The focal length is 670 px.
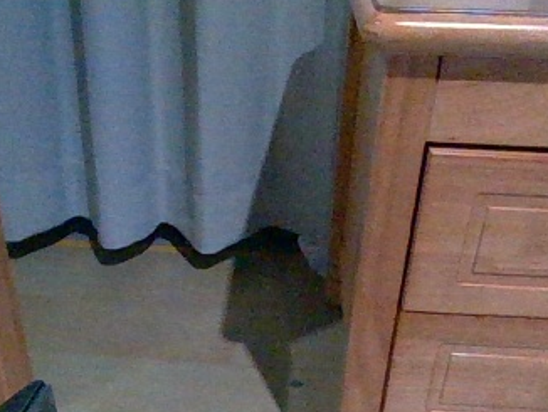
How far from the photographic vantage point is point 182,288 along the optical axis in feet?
3.309

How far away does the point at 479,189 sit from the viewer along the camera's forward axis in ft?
1.609

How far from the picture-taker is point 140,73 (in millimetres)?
926

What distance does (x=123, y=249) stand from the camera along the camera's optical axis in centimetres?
110.3

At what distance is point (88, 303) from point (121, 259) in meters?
0.132

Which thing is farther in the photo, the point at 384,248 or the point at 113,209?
the point at 113,209

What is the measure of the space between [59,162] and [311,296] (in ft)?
1.408

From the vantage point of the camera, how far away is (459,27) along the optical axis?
416mm

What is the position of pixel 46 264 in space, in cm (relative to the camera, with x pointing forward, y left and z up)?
(104.8, 36.0, -9.4)

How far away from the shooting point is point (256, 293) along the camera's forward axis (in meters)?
1.009

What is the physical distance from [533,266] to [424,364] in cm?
12.7

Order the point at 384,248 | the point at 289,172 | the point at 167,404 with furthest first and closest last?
the point at 289,172 > the point at 167,404 > the point at 384,248

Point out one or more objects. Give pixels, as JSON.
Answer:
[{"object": "nightstand", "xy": [532, 17]}]

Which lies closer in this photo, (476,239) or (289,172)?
(476,239)

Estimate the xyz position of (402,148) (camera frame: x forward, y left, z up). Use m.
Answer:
(0.471, -0.089, 0.039)

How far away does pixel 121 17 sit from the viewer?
87.9cm

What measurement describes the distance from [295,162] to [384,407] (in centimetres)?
45.7

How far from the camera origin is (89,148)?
967mm
